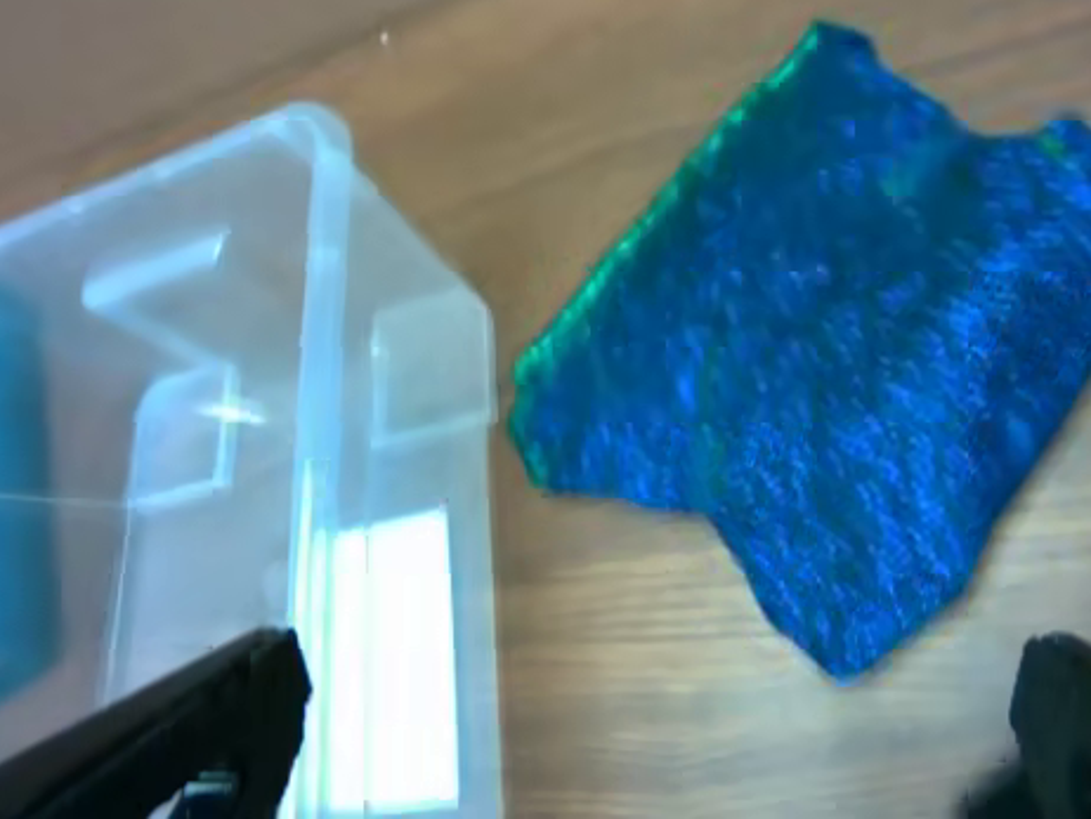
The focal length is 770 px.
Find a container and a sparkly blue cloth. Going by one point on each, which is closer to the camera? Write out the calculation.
Container: pixel (201, 345), depth: about 39.8 cm
Sparkly blue cloth: pixel (804, 371), depth: about 29.0 cm
Depths: 29.0 < 39.8
Answer: sparkly blue cloth
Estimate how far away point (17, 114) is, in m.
0.55
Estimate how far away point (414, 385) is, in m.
0.39
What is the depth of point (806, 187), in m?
0.31
